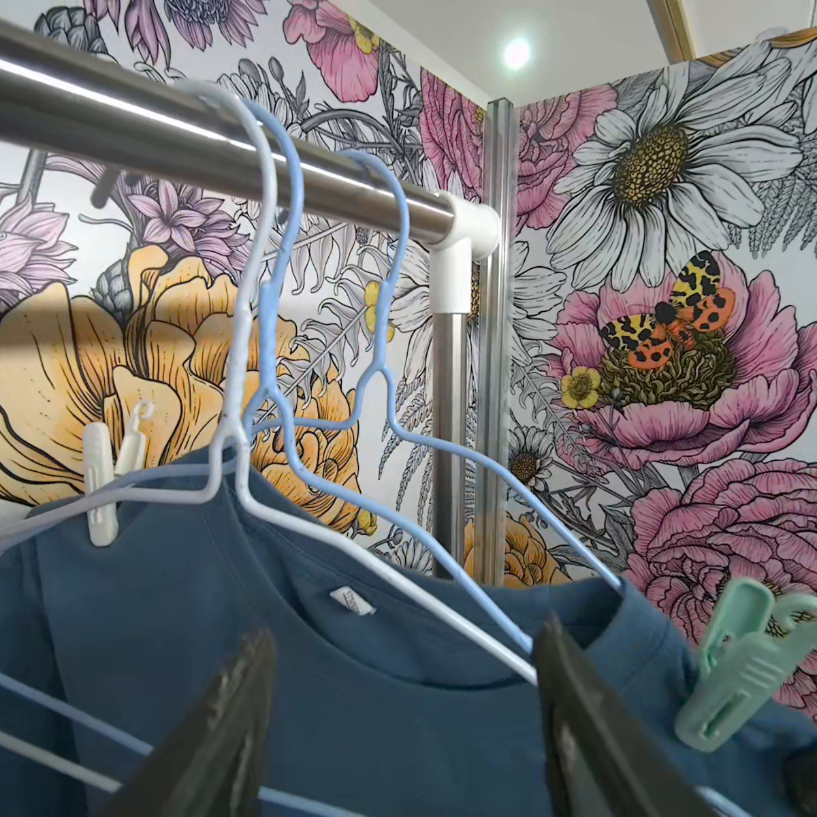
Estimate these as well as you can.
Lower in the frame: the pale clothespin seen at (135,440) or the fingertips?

The fingertips

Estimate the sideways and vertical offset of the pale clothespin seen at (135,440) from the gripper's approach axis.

Left 19.9 cm and down 8.9 cm

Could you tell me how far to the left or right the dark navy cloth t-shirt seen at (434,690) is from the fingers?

Right 1.0 cm

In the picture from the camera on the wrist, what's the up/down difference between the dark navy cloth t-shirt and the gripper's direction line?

Down 10.1 cm

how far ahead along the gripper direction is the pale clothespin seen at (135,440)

22.1 cm

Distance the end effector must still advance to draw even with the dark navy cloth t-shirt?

5.6 cm

